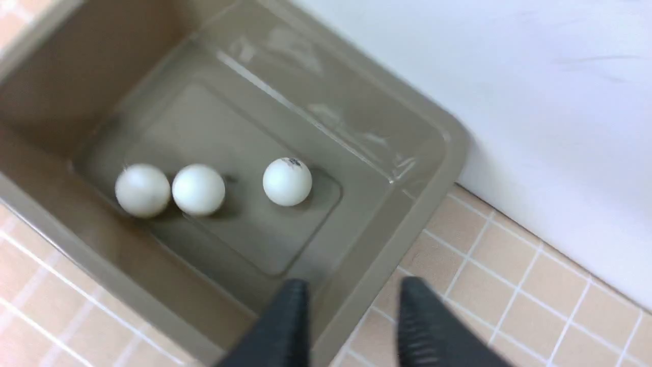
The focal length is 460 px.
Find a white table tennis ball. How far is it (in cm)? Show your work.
Pixel: (286, 177)
Edge pixels: (263, 181), (311, 181)
Size in pixels = 311 - 263 = 48 px
Real size ≈ 3.9 cm
Depth = focal length × real size / size in pixels = 460 × 3.9 / 48 = 37.4 cm
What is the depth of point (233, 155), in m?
0.40
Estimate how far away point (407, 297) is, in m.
0.10
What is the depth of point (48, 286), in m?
0.37
